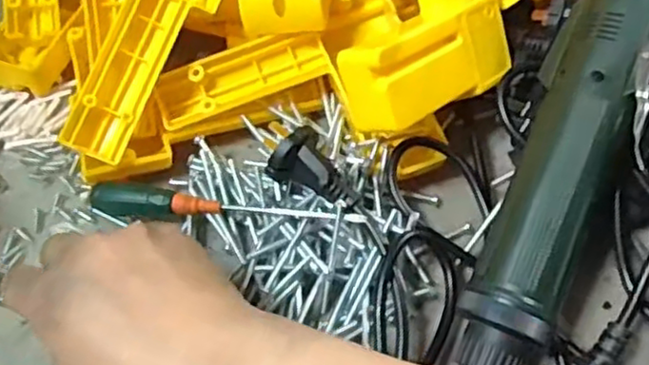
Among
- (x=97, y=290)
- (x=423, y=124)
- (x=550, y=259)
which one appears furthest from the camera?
(x=423, y=124)

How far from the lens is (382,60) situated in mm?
312

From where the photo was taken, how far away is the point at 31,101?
409 millimetres

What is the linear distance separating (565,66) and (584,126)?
0.034m

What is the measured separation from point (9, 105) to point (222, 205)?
16.4 centimetres

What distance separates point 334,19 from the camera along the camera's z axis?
0.391 m

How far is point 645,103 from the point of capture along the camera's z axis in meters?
0.311

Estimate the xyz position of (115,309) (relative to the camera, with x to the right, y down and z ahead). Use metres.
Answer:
(-0.077, 0.046, 0.246)

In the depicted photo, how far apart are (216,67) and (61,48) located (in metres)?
0.108

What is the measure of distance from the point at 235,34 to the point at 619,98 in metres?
0.213

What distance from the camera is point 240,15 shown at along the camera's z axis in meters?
0.376

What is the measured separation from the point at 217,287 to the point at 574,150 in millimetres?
173

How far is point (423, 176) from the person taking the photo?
384mm

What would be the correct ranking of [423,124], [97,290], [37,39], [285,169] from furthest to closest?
[37,39]
[423,124]
[285,169]
[97,290]

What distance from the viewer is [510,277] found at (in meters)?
0.310

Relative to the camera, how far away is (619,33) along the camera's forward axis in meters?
0.325

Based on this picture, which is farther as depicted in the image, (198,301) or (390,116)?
(390,116)

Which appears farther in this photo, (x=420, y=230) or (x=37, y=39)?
(x=37, y=39)

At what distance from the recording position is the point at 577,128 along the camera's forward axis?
32.0 cm

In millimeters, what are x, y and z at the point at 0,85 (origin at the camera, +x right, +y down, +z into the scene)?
(-206, -62, 417)

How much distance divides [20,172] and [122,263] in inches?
6.66

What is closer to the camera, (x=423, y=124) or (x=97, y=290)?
(x=97, y=290)

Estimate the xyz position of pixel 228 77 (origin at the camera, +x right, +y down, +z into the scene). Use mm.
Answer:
(-56, -61, 388)
